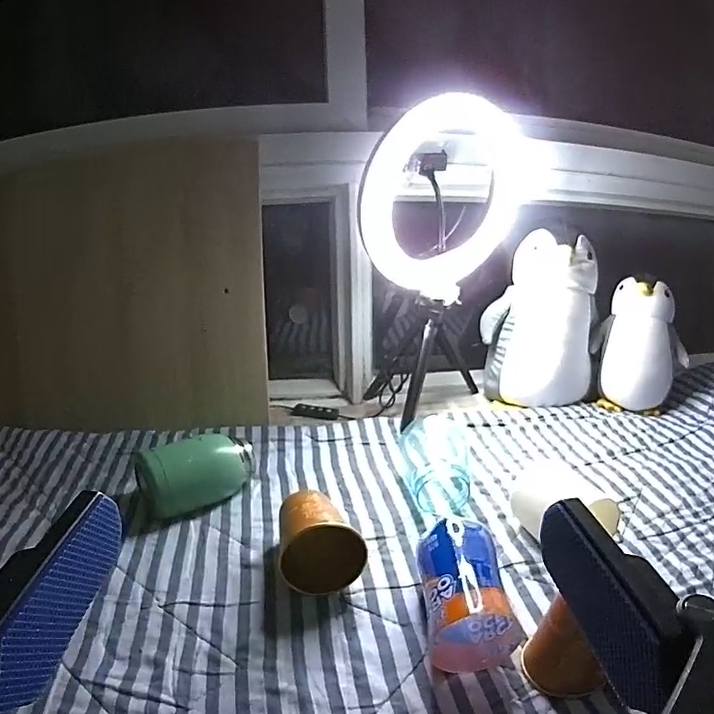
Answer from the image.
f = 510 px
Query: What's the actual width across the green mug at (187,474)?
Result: 75 mm.
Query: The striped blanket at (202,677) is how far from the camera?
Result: 313 mm.
